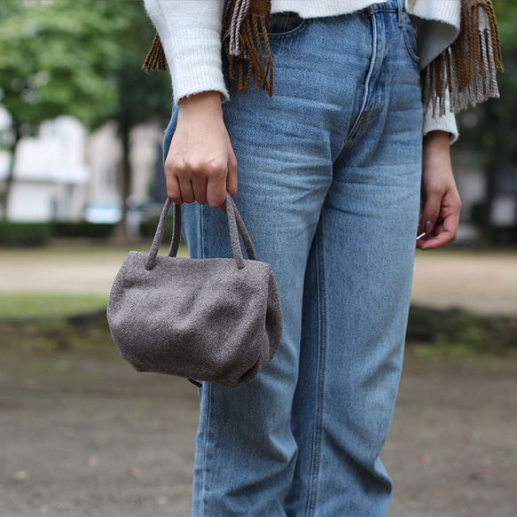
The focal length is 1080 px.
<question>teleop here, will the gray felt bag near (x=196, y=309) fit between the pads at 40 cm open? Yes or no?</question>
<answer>Yes.</answer>
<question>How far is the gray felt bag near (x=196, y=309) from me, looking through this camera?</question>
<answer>1301 mm.</answer>
